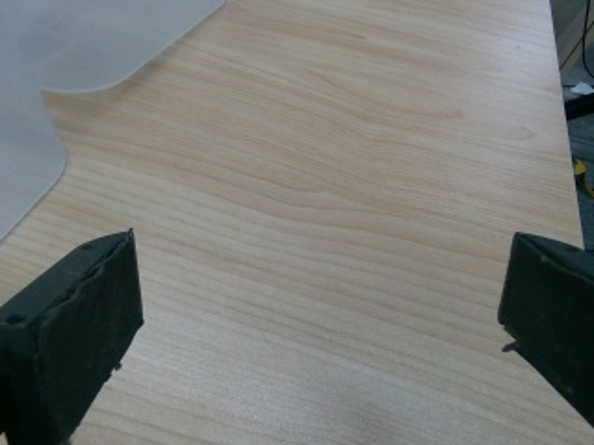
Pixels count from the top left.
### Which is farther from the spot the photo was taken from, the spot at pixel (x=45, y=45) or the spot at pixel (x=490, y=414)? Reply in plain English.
Farther: the spot at pixel (x=45, y=45)

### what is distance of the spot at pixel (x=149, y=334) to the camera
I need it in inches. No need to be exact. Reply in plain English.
Approximately 6 inches.

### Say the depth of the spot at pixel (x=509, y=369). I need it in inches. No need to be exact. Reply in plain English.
That's 6 inches.

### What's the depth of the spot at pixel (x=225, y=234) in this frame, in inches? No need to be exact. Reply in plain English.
About 7 inches from the camera.

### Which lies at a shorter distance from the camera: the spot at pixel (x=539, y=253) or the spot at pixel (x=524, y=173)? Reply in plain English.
The spot at pixel (x=539, y=253) is closer to the camera.

